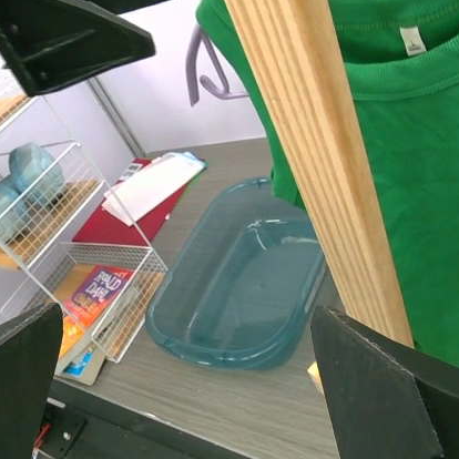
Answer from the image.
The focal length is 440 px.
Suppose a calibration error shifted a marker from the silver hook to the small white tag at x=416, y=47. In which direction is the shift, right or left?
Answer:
right
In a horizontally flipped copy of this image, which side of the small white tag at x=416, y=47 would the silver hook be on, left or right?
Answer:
right
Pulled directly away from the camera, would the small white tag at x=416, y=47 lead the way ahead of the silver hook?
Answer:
no
